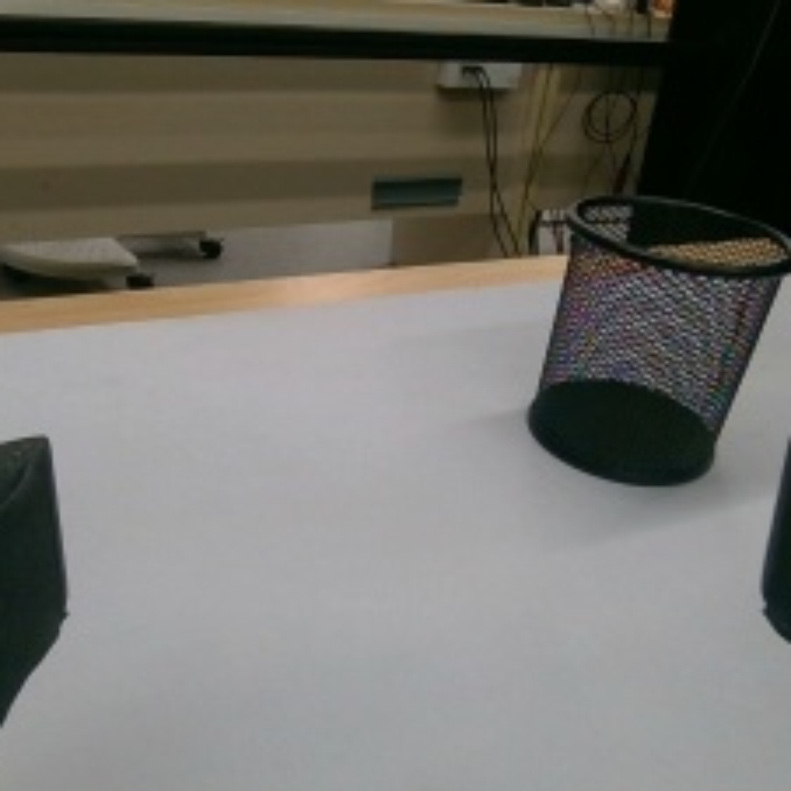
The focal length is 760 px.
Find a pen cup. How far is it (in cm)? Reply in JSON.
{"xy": [677, 271], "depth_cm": 26.9}
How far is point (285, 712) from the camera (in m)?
0.210
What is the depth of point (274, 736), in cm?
20.3
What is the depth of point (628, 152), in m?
1.729
